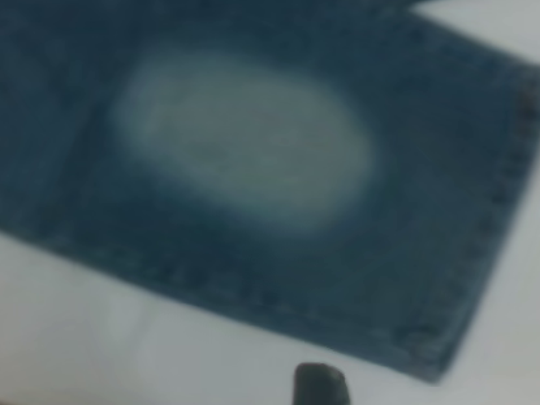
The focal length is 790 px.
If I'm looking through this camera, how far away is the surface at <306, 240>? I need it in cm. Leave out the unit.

46.4

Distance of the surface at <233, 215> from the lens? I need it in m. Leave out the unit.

0.481

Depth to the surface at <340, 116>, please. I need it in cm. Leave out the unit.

48.4

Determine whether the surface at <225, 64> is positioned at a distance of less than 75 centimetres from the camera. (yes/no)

yes

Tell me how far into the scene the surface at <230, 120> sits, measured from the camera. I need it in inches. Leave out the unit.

19.8

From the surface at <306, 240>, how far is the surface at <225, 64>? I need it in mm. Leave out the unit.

132

